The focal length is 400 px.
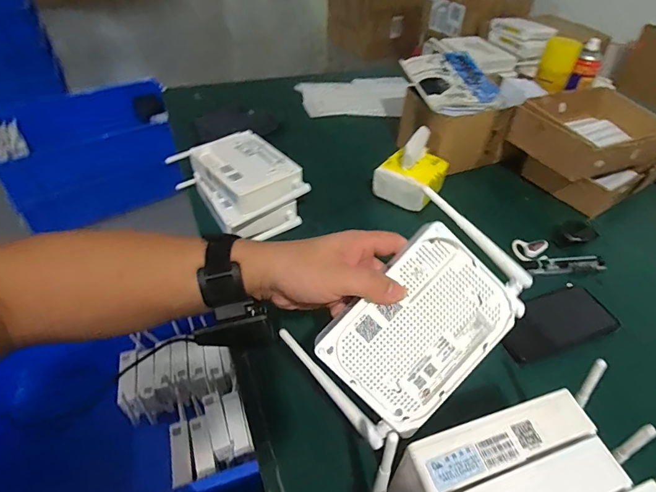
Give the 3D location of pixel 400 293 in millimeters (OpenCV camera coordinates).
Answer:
(59, 39, 321)

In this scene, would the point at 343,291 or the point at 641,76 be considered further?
the point at 641,76

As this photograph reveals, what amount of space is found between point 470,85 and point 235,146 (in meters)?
0.428

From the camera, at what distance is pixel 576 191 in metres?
0.663

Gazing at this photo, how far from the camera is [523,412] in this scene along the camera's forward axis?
303 millimetres

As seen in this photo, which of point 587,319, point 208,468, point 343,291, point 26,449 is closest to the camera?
point 343,291

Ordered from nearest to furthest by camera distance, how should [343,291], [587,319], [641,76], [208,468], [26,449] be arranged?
[343,291] < [587,319] < [208,468] < [26,449] < [641,76]

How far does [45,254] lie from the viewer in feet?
1.100

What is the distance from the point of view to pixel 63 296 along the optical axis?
0.329 metres

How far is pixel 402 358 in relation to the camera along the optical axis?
33.0 cm

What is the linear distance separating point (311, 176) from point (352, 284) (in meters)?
0.395

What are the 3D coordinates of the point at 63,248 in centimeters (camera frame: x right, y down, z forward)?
(-21.0, 0.2, 34.0)

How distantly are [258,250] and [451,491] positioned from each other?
0.747ft

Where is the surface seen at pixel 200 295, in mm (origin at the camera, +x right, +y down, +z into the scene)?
(-103, 41, 340)

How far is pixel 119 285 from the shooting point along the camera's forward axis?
1.104ft

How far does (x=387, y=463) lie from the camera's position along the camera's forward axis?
28.2 centimetres

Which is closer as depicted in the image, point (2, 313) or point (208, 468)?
point (2, 313)

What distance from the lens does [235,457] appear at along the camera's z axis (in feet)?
2.813

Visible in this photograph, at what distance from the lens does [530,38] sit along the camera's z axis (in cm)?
101.0

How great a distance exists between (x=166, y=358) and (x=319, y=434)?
0.672 m

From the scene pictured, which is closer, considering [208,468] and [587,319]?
[587,319]

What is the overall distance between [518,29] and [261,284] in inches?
43.33

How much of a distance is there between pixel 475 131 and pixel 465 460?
22.65 inches
